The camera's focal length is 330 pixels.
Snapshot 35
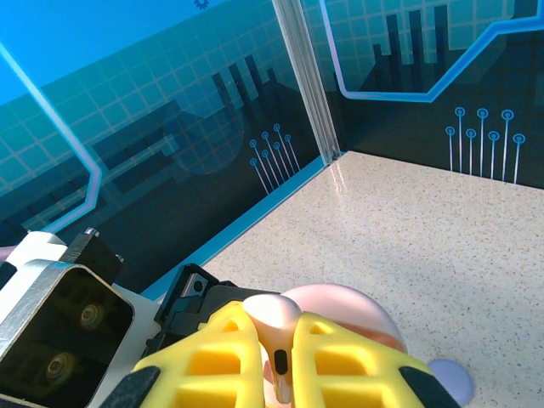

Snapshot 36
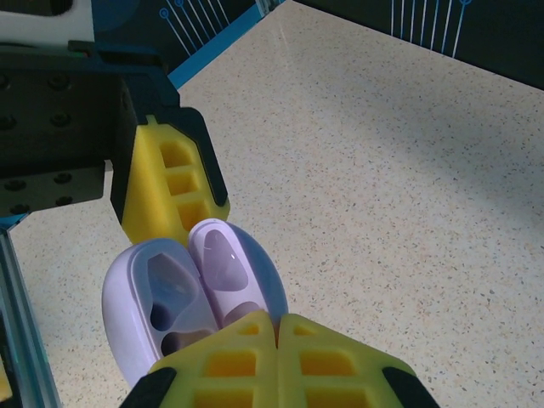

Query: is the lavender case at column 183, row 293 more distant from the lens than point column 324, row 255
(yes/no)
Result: No
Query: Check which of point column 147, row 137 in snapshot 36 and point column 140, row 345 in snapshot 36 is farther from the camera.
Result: Point column 147, row 137 in snapshot 36
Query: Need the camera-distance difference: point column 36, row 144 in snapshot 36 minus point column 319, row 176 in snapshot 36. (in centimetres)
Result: Approximately -33.4 cm
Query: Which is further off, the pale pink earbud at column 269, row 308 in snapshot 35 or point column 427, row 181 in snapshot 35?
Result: Point column 427, row 181 in snapshot 35
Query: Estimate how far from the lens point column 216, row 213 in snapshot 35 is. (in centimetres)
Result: Approximately 76.2 cm
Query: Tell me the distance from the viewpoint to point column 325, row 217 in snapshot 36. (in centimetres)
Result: Approximately 42.1 cm
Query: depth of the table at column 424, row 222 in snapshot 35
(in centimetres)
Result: Approximately 56.7 cm
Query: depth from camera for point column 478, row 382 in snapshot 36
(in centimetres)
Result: Approximately 29.6 cm
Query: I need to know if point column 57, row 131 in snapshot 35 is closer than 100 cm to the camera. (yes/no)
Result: Yes
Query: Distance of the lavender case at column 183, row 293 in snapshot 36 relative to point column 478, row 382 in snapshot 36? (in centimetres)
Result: Approximately 32.2 cm
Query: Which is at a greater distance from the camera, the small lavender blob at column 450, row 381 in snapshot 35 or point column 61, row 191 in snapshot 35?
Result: Point column 61, row 191 in snapshot 35
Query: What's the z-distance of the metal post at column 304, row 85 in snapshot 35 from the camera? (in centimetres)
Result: Approximately 78.6 cm
